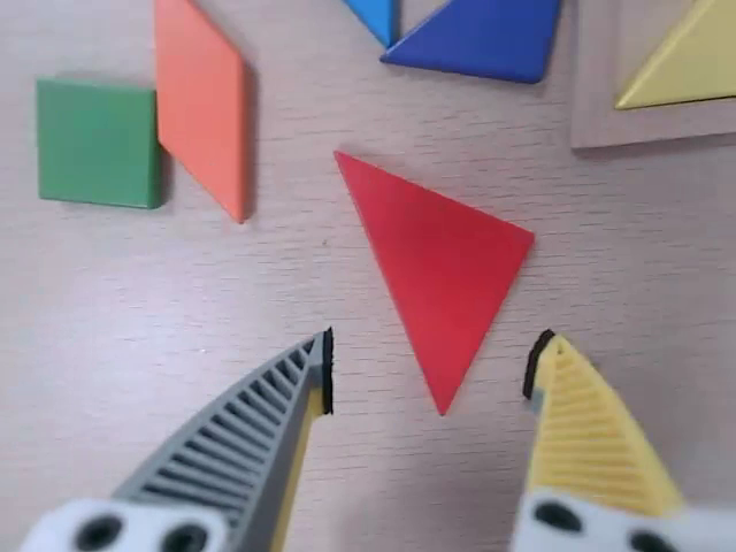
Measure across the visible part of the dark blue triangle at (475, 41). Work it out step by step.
Real span ≈ 4.4 cm
Opposite edges: (397, 41), (553, 41)
Span in pixels = 553 - 397 = 156 px
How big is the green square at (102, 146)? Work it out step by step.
Real span ≈ 3.6 cm
Opposite edges: (102, 81), (102, 204)
Span in pixels = 204 - 81 = 123 px
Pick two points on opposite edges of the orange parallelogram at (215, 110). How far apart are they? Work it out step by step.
Real span ≈ 2.9 cm
Opposite edges: (158, 113), (254, 109)
Span in pixels = sqrt((254 - 158)^2 + (113 - 109)^2) = 96 px
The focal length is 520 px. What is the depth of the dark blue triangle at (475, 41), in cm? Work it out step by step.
Depth = focal length * real span / span in pixels = 520 * 4.4 / 156 = 14.7 cm
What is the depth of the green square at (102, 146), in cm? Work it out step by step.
Depth = focal length * real span / span in pixels = 520 * 3.6 / 123 = 15.2 cm
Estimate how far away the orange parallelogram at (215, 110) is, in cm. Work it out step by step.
Depth = focal length * real span / span in pixels = 520 * 2.9 / 96 = 15.7 cm
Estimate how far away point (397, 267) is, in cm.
16.9
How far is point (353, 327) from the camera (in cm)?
17.9
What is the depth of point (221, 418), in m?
0.094
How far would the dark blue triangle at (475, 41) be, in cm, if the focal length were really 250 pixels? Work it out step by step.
Depth = focal length * real span / span in pixels = 250 * 4.4 / 156 = 7.1 cm
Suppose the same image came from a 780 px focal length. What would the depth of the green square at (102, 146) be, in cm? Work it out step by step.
Depth = focal length * real span / span in pixels = 780 * 3.6 / 123 = 22.8 cm
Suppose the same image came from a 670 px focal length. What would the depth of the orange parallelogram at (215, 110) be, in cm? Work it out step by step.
Depth = focal length * real span / span in pixels = 670 * 2.9 / 96 = 20.2 cm
